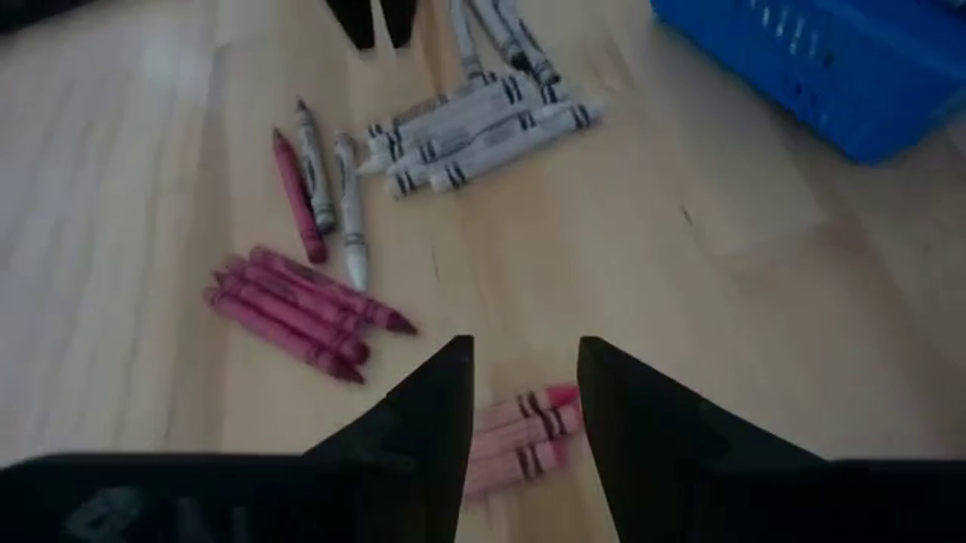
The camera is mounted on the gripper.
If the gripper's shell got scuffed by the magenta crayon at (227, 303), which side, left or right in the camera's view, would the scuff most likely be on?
left

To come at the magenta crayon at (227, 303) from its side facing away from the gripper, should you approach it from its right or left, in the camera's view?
left

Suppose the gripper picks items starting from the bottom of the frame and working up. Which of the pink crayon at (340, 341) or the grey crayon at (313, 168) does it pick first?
the pink crayon

